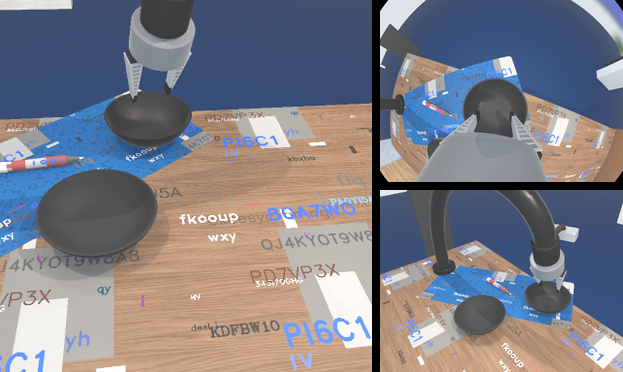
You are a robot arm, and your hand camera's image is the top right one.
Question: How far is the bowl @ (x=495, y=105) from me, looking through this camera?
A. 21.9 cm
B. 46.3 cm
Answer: A

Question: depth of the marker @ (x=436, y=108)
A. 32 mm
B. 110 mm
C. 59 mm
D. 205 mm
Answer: D

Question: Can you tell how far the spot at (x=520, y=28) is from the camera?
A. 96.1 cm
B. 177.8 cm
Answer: A

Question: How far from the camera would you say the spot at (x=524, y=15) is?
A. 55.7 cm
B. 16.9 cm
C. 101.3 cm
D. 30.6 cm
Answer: C

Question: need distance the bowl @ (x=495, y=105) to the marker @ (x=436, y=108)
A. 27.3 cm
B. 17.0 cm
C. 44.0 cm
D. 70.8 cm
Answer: B

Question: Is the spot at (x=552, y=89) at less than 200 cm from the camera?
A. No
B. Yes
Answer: B

